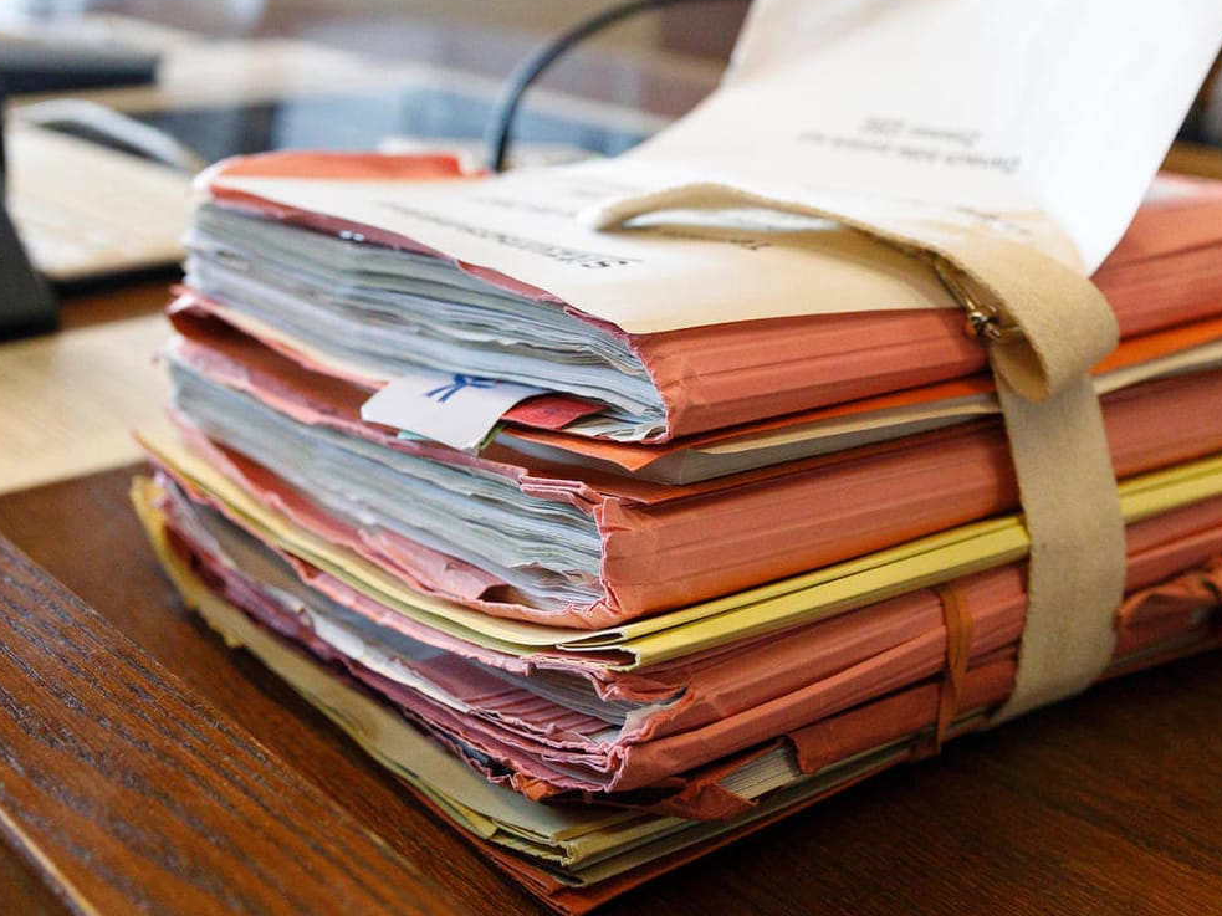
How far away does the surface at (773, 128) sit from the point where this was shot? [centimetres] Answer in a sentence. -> In camera coordinates, the surface at (773, 128) has a depth of 79.1 cm.
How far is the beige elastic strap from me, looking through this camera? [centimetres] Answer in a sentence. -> In this image, the depth of the beige elastic strap is roughly 67.8 cm.
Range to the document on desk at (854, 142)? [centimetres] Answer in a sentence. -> The estimated depth of the document on desk at (854, 142) from the camera is 76.8 cm.
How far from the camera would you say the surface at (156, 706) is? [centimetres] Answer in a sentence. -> The distance from the camera to the surface at (156, 706) is 58.2 cm.
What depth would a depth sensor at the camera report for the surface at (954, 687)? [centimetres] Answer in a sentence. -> Along the camera's viewing axis, the surface at (954, 687) is 66.7 cm out.
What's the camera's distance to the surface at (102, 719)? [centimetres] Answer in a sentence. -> The estimated depth of the surface at (102, 719) from the camera is 57.7 cm.
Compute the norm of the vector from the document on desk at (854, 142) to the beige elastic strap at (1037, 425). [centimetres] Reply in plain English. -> Straight-line distance, the document on desk at (854, 142) to the beige elastic strap at (1037, 425): 12.2 cm.
